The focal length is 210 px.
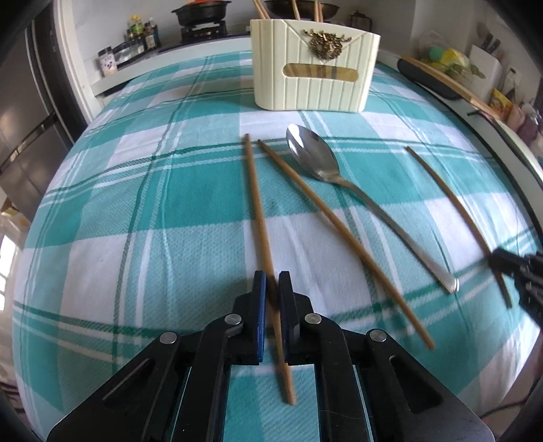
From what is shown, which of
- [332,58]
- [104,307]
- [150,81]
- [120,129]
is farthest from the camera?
[150,81]

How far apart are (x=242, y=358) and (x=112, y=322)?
0.11m

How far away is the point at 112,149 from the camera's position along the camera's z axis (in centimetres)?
22.1

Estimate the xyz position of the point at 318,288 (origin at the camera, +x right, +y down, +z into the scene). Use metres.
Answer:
(0.031, 0.040, 0.125)

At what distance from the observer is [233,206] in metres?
0.16

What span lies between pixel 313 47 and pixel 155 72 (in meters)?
0.56

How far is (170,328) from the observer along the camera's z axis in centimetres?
10.9

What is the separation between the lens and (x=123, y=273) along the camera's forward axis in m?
0.13

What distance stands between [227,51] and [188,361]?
0.72 metres

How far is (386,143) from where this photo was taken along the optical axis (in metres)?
0.21

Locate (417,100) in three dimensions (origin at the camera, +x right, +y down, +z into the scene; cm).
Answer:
(34.3, -28.9, 32.9)

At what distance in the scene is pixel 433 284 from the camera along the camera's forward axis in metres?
0.12

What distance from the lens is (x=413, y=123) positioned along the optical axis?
0.839ft

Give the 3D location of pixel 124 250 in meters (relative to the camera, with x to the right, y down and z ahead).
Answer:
(-0.117, 0.020, 0.139)

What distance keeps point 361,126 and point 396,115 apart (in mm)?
107

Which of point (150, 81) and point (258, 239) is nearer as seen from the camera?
point (258, 239)

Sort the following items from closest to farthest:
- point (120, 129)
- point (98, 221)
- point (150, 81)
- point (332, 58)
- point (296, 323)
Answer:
1. point (296, 323)
2. point (98, 221)
3. point (332, 58)
4. point (120, 129)
5. point (150, 81)

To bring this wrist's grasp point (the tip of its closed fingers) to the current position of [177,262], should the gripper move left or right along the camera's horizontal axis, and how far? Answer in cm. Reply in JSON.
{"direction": "left", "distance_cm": 6.4}

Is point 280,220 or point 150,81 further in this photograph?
point 150,81

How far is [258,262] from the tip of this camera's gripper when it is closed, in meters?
0.01

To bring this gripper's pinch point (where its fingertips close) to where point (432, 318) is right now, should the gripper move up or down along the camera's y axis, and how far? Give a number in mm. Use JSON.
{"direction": "down", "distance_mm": 32}

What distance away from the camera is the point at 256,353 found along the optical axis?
6.2 centimetres

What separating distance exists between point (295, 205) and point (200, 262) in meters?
0.08

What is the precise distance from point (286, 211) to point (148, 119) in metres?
0.28

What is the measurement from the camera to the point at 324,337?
0.214ft

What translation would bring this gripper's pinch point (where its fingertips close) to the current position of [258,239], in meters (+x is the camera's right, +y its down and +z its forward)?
(-0.007, -0.025, 0.014)

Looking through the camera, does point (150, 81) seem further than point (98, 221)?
Yes
